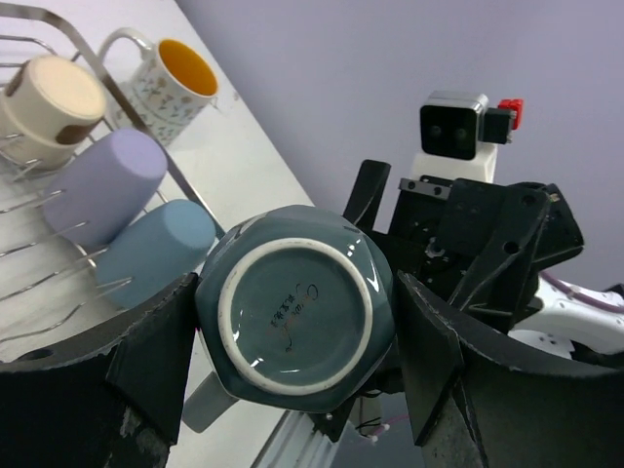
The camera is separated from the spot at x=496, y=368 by 6.4 cm.
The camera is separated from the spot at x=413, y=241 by 27.9 cm.
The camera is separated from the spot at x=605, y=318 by 41.6 cm.
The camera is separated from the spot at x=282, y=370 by 11.1 cm.
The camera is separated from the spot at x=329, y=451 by 50.7 cm.
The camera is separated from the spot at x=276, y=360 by 11.1 cm.
